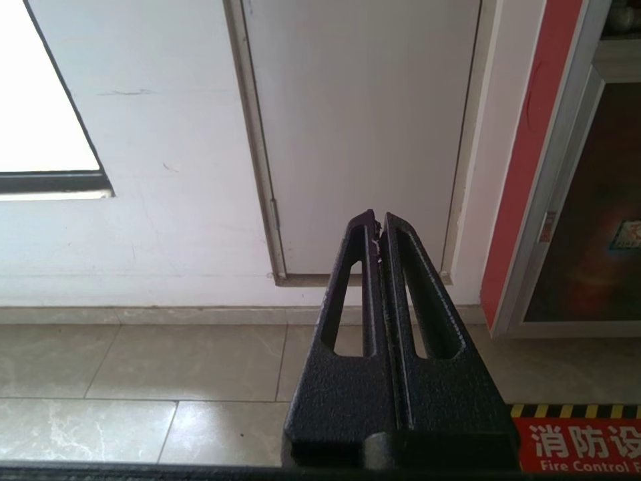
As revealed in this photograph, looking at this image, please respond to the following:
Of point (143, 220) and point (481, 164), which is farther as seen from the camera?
point (143, 220)

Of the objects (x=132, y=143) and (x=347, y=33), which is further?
(x=132, y=143)

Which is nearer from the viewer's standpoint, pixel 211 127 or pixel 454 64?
pixel 454 64

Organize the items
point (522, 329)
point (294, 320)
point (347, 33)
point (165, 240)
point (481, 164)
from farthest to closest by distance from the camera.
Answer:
point (294, 320) > point (165, 240) > point (522, 329) > point (481, 164) > point (347, 33)

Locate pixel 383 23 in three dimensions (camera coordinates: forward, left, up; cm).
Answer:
(93.3, -13.9, 46.8)

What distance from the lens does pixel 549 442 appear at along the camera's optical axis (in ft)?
3.732

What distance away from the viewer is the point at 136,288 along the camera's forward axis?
58.62 inches

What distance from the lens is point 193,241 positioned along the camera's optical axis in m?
1.336

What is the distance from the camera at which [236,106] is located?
1051 mm

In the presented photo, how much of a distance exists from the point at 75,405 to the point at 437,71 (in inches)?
55.68

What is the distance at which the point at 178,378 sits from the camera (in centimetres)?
140.7

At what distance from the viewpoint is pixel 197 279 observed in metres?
1.443

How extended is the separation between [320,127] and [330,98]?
79 mm

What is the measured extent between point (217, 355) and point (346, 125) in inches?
34.11

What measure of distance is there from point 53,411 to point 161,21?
1178 mm

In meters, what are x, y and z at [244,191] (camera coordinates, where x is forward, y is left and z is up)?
(1.204, 0.203, 0.135)

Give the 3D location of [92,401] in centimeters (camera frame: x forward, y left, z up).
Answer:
(137.4, 70.4, -50.1)

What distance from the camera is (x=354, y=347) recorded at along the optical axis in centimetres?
147.0

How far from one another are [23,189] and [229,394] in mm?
854

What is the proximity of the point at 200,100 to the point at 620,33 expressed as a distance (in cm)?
88.3

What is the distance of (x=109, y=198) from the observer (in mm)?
1258

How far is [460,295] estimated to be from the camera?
55.39 inches

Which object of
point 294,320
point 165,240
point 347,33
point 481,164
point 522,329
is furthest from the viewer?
point 294,320
